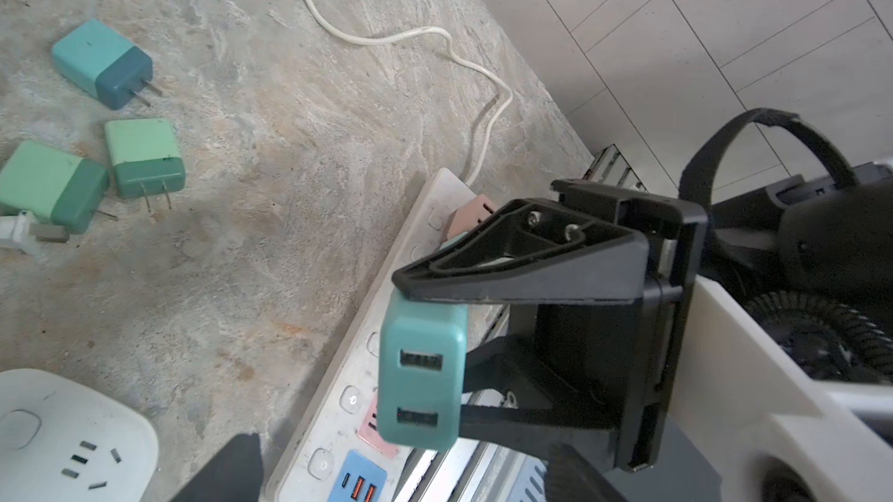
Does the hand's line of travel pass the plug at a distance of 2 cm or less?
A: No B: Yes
B
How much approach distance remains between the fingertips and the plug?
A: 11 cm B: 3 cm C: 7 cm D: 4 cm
B
